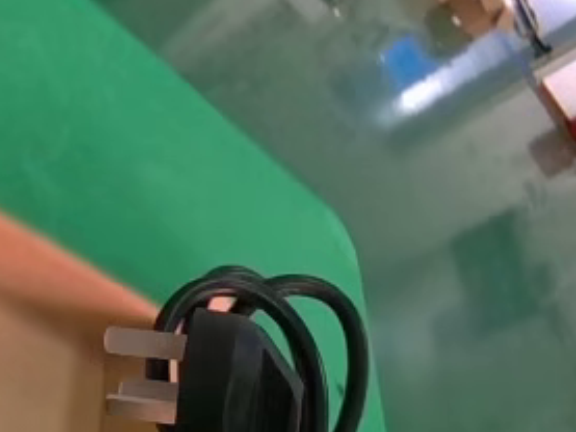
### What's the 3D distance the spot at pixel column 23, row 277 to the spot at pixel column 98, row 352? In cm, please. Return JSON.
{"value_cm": 8}

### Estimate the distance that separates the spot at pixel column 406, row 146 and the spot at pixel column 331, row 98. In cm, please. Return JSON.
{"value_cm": 63}

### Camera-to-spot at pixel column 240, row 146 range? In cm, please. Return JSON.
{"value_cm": 84}

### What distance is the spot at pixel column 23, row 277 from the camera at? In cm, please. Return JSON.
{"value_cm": 47}

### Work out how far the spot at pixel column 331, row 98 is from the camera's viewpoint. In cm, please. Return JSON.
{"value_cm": 380}

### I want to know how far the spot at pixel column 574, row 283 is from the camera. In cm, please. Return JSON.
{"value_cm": 518}

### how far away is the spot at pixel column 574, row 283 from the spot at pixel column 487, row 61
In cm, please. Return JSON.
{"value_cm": 238}

